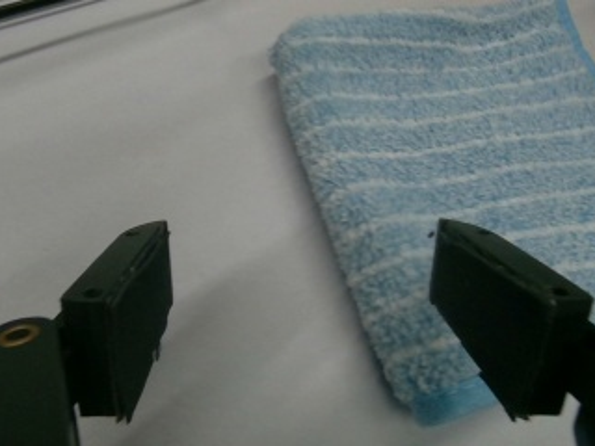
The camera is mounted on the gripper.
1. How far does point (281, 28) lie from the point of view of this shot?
209 mm
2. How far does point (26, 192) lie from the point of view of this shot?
132 mm
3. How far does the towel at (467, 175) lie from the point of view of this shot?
156 mm
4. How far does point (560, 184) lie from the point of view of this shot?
163 mm
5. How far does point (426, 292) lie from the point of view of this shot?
122 mm
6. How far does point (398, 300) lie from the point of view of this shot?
127 mm
